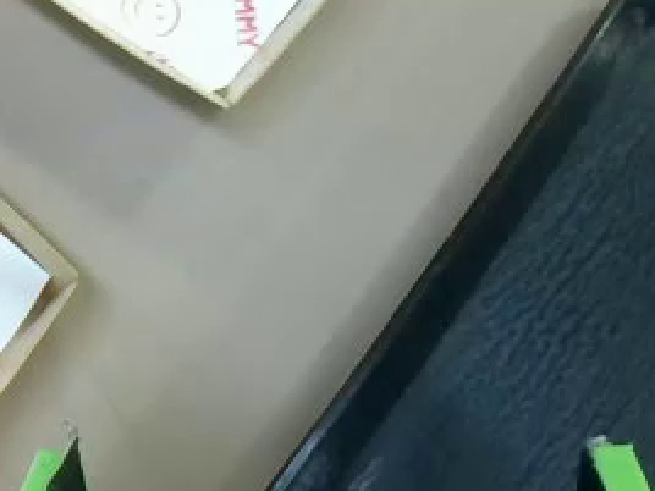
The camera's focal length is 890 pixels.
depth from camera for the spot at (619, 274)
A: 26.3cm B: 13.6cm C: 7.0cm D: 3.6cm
A
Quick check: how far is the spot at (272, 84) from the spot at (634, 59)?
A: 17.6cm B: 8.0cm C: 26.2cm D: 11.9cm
D
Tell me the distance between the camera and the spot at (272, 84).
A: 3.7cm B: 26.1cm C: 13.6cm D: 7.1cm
B
